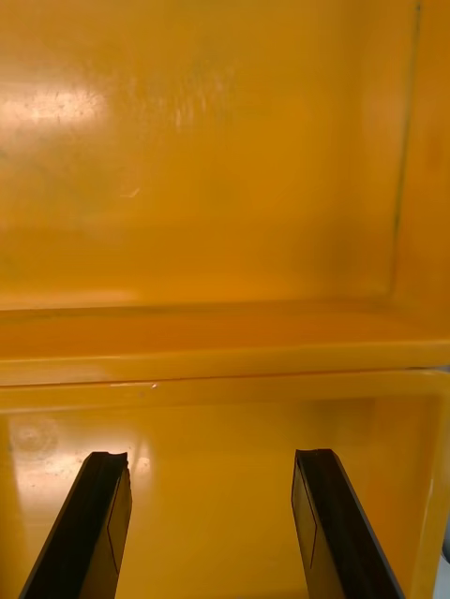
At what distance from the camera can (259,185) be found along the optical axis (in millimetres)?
227

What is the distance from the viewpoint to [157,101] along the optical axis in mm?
211

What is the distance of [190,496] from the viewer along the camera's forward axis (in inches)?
11.24

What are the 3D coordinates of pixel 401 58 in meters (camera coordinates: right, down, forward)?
(0.109, -0.137, 0.214)

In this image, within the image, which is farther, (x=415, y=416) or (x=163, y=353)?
(x=415, y=416)

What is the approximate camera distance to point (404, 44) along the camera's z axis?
0.21 metres

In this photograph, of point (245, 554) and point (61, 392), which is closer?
point (61, 392)

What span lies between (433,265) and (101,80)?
0.22 metres

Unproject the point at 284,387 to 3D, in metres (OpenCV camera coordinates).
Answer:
(0.036, 0.051, 0.193)

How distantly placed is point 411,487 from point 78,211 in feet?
0.90

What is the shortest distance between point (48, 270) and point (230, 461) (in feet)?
0.63

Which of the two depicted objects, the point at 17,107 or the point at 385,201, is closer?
the point at 17,107

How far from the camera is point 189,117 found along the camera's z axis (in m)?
0.21

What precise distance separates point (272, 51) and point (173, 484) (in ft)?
0.99

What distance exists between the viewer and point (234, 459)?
279 millimetres

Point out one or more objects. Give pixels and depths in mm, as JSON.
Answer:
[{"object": "wall", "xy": [225, 365], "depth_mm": 188}]

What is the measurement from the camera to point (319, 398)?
196 mm

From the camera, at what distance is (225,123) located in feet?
0.71
